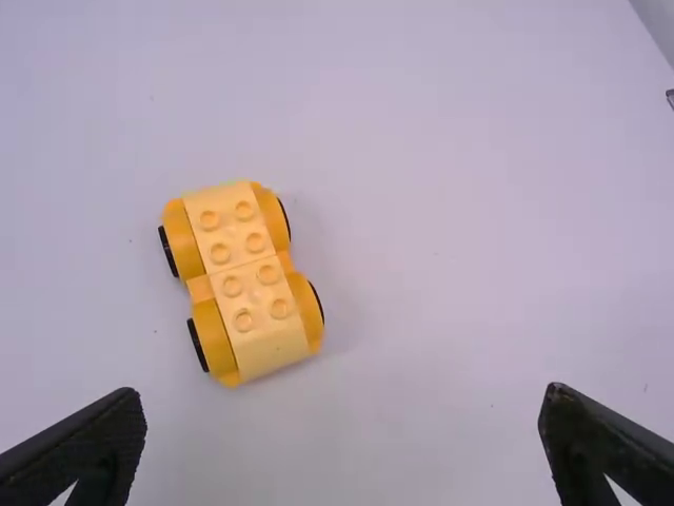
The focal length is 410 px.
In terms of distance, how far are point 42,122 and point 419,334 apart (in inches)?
9.29

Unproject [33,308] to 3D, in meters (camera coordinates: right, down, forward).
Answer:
(-0.144, 0.024, 0.193)

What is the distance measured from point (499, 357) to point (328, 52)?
0.227 metres

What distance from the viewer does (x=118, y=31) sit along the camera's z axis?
9.67 inches

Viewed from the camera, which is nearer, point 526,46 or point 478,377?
point 478,377

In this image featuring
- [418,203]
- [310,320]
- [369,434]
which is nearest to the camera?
[310,320]

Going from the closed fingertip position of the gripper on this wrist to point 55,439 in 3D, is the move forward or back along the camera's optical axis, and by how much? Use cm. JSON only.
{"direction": "back", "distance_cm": 2.6}

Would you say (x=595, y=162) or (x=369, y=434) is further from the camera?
(x=595, y=162)

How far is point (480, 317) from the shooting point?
24.8cm

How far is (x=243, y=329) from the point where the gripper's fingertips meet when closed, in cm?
8.9

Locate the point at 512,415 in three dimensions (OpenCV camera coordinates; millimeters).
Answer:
(100, 90, 235)

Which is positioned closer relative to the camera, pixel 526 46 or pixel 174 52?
pixel 174 52

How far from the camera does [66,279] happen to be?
20.0cm

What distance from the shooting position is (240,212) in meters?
0.192

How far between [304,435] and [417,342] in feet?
0.261

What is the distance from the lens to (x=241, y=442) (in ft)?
0.648

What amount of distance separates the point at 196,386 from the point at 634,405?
0.263 meters

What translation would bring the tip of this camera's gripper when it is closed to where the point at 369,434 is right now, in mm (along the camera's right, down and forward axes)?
(15, 57, 118)

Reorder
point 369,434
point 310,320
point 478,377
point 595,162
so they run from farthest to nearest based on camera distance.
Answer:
point 595,162 → point 478,377 → point 369,434 → point 310,320

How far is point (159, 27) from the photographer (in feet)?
0.830

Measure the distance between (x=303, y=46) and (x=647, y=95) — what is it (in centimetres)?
29.8

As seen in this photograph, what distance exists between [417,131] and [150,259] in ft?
0.608

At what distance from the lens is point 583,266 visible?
0.279m

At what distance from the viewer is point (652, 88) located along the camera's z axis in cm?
35.6

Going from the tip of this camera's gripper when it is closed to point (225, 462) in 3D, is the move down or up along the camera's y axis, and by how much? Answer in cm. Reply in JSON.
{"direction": "down", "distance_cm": 6.1}

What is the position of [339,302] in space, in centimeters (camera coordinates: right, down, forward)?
(0.1, 2.4, 23.0)

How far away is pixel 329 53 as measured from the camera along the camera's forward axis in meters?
0.279
